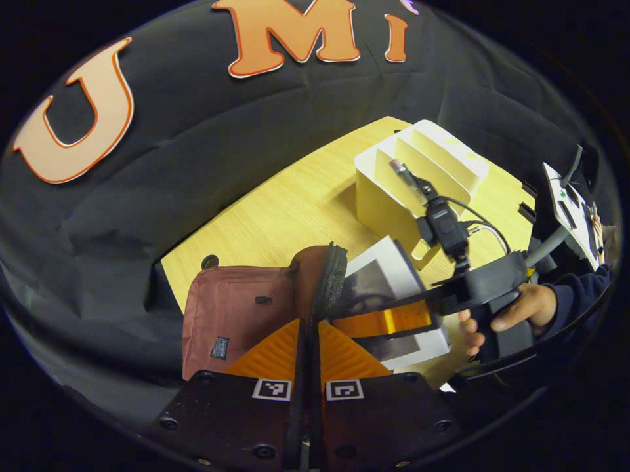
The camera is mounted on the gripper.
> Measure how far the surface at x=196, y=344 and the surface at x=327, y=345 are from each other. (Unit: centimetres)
35.0 cm
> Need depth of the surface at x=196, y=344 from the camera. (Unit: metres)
0.305 m
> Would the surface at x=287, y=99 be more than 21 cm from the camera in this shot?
yes
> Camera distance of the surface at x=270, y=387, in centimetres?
6.0 cm
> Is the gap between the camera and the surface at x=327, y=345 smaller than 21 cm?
yes
